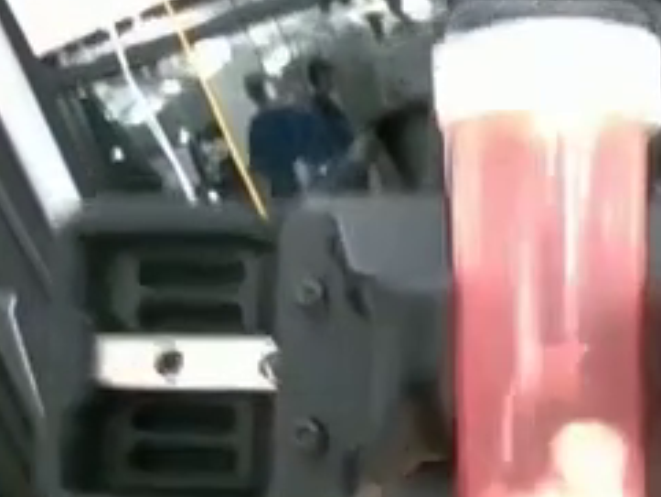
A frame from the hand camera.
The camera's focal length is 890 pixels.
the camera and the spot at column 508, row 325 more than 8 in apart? no
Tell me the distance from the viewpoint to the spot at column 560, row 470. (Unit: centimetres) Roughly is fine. 9 cm
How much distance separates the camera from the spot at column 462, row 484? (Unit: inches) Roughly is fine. 4 in
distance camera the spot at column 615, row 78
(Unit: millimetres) 95 mm
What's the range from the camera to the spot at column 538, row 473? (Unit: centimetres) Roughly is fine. 9 cm
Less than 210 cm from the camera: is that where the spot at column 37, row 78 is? no
